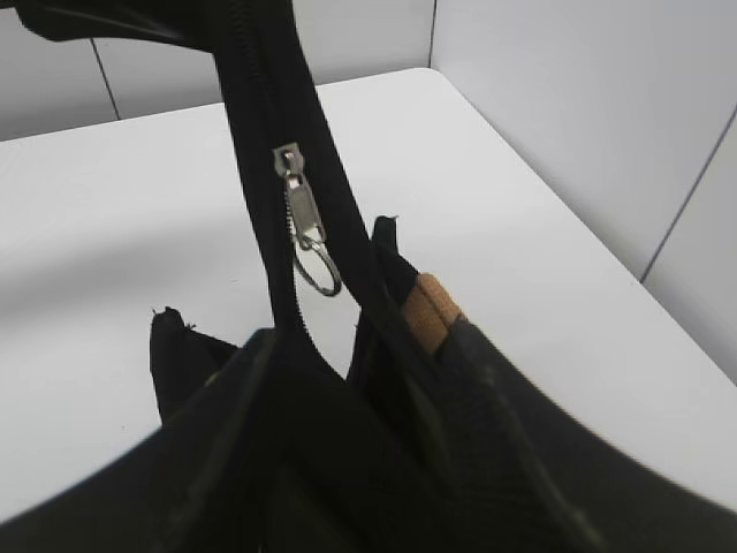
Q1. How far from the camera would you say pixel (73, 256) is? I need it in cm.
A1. 49.2

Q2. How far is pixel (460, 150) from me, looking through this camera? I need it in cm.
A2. 59.9

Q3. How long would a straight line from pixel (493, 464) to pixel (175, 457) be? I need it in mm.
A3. 46

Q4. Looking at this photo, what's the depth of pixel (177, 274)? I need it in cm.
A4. 47.3

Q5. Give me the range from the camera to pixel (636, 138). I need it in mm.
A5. 455

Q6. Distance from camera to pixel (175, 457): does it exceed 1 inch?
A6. Yes

